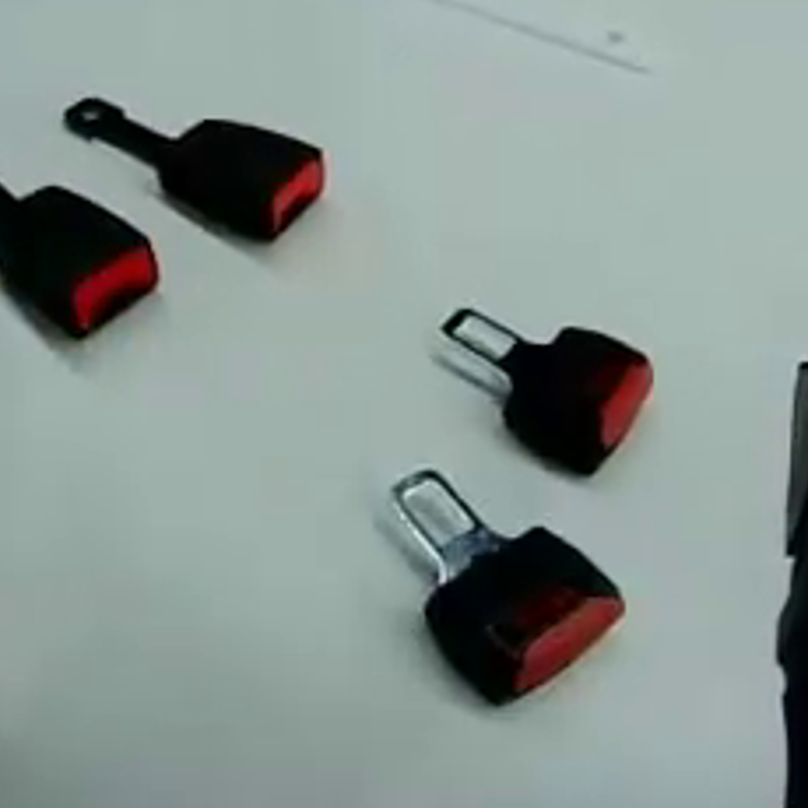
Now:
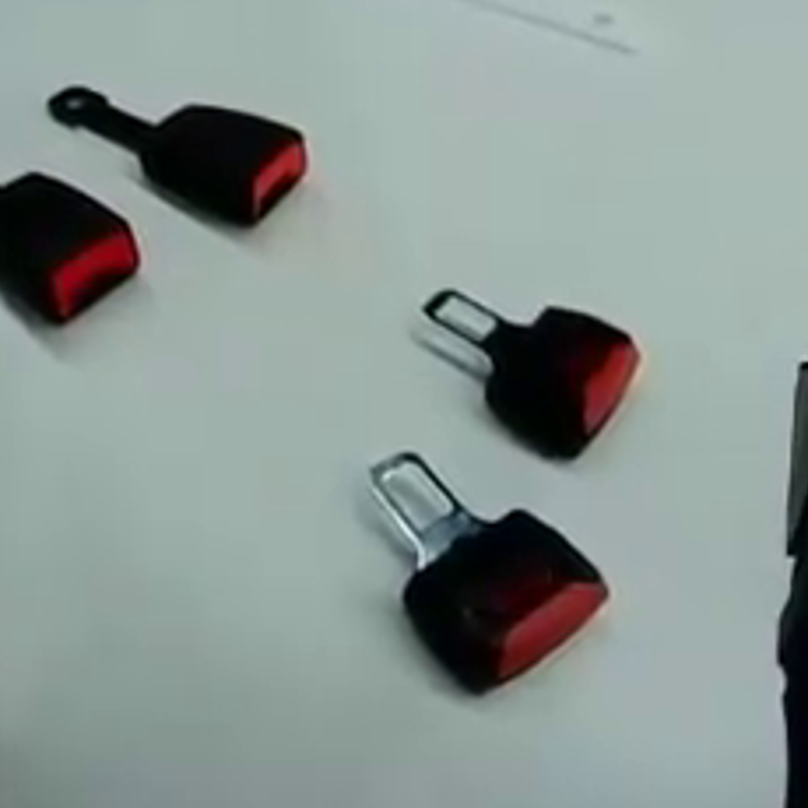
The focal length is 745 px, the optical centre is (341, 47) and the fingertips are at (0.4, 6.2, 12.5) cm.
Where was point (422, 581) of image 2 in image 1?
[443, 597]
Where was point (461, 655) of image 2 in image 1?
[481, 668]
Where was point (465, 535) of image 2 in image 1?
[485, 552]
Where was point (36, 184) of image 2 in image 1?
[55, 197]
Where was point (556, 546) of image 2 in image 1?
[575, 562]
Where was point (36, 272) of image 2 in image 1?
[56, 286]
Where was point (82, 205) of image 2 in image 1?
[101, 219]
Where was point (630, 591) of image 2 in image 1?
[644, 606]
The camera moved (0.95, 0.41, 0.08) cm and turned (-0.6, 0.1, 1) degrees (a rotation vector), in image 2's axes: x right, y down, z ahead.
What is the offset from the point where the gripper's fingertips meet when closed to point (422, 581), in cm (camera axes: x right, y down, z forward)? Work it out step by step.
Match in image 1: (443, 597)
Lens distortion: too large to triangulate
Estimated depth ≈ 18.2 cm
Right of the camera ≈ 2.4 cm
Down from the camera ≈ 16.2 cm
Offset = (right, down, depth) - fingertips = (2.4, 16.2, 18.2) - (0.4, 6.2, 12.5) = (2.0, 10.0, 5.7) cm
Between the fingers? no
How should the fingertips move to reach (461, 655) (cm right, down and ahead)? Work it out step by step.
Match in image 1: (481, 668)
Lens distortion: too large to triangulate
Estimated depth ≈ 16.0 cm
Right of the camera ≈ 3.5 cm
Down from the camera ≈ 17.7 cm
Offset = (right, down, depth) - fingertips = (3.5, 17.7, 16.0) - (0.4, 6.2, 12.5) = (3.1, 11.5, 3.5) cm
Between the fingers? no
